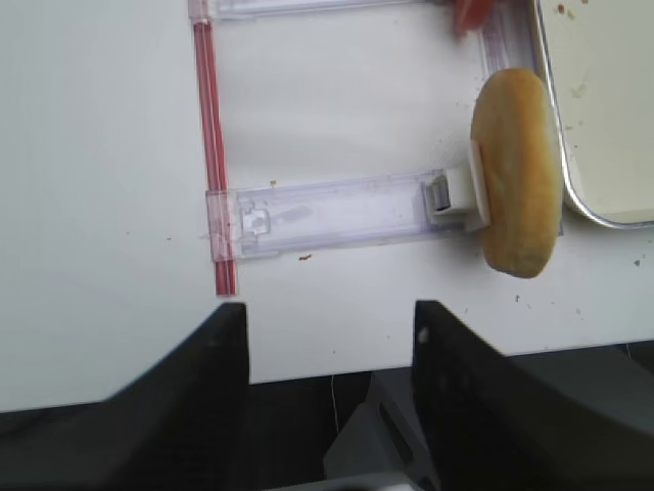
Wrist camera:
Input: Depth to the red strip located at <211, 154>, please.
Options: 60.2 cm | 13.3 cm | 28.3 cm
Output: 28.3 cm
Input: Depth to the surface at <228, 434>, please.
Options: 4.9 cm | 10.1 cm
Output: 10.1 cm
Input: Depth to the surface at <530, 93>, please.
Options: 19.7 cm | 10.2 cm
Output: 19.7 cm
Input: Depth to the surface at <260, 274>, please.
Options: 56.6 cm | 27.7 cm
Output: 27.7 cm
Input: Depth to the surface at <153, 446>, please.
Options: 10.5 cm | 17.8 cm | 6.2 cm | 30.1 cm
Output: 6.2 cm
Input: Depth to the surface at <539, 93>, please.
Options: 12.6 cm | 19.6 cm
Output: 19.6 cm
